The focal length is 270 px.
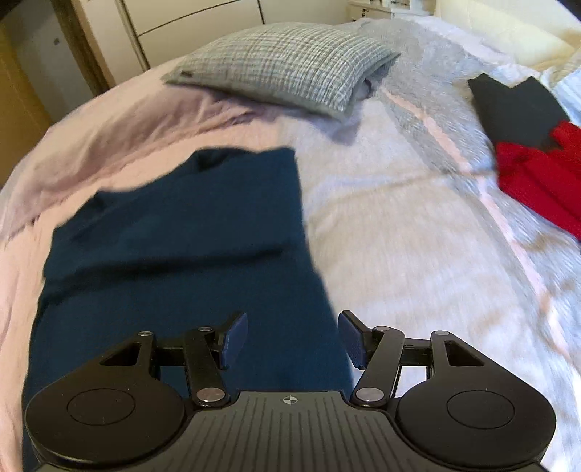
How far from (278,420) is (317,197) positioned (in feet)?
1.020

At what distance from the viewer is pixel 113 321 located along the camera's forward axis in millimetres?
264

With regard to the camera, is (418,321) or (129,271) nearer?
(418,321)

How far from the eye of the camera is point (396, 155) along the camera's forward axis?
363 millimetres

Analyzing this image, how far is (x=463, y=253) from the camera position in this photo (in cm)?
24.5

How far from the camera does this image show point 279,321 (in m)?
0.234

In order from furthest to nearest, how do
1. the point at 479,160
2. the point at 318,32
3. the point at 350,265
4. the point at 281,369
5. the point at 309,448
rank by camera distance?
the point at 318,32 > the point at 479,160 > the point at 350,265 > the point at 281,369 > the point at 309,448

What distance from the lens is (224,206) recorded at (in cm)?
33.0

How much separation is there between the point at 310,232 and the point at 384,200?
0.100 metres

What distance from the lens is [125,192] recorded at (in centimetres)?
37.8

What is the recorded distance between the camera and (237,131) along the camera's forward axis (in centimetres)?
46.7

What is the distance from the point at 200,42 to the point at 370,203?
1909mm

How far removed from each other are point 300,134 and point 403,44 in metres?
0.518

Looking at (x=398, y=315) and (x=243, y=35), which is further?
(x=243, y=35)

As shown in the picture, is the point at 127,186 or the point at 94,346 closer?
the point at 94,346

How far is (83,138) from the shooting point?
44.8 centimetres

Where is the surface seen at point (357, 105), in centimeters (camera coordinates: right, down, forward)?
(12.1, -26.3, 42.8)

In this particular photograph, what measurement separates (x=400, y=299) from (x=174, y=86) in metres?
0.573

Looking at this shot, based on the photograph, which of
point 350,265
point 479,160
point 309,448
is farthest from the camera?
point 479,160

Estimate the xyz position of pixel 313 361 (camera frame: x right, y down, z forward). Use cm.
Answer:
(1.9, 8.9, 20.6)

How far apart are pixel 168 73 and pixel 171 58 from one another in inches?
58.99

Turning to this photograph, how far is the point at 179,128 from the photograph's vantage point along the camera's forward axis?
48.5 centimetres

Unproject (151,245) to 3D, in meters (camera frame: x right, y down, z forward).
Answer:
(-0.174, -0.007, 0.307)
